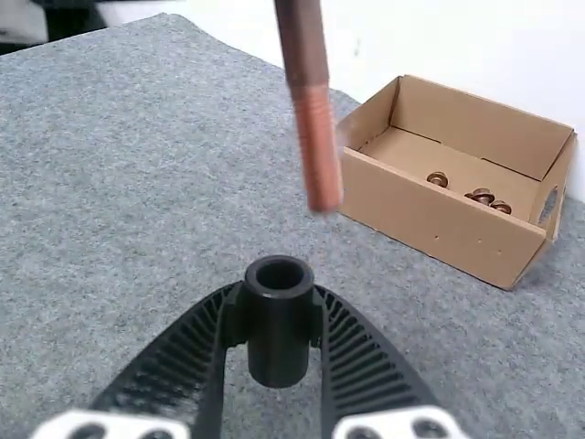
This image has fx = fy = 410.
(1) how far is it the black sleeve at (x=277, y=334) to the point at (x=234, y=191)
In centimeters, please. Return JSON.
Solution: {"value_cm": 28.9}
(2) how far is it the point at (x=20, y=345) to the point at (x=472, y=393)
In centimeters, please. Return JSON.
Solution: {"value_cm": 29.8}
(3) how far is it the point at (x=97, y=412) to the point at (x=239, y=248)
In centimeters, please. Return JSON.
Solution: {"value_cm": 27.1}
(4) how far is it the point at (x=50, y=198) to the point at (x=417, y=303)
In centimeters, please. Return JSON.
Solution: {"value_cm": 32.6}
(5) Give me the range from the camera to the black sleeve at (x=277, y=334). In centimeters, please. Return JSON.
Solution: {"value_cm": 12.0}
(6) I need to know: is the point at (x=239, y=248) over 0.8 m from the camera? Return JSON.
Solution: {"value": false}
